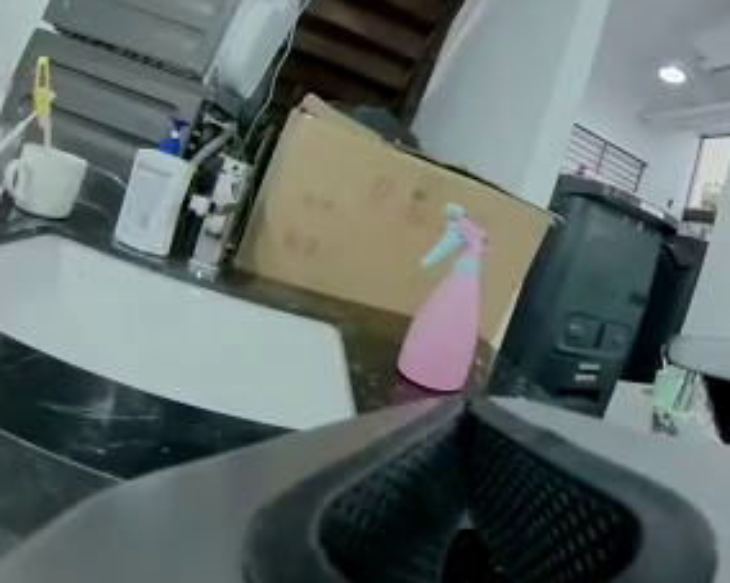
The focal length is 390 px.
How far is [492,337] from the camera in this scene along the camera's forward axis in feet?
2.634

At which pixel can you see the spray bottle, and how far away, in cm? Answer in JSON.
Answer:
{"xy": [443, 306], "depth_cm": 43.6}

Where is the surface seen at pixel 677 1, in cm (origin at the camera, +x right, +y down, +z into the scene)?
(176.4, -168.5, 137.3)

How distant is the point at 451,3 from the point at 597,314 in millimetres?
1806

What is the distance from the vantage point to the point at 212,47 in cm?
78.5

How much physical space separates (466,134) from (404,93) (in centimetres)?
116.3

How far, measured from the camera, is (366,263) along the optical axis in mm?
694

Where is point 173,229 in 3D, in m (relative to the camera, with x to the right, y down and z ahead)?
(-0.294, -0.085, 0.587)

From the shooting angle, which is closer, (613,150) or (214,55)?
(214,55)

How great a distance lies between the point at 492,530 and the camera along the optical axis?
95 mm

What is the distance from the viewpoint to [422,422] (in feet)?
0.335

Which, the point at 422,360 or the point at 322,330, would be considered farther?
the point at 322,330

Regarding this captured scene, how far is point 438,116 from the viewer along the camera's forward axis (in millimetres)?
1984

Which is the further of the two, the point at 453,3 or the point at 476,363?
the point at 453,3

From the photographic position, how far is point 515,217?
2.231 ft

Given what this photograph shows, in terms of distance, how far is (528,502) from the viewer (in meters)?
0.082

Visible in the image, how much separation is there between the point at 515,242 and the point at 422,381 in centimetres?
39.5

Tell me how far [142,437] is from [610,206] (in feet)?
4.207
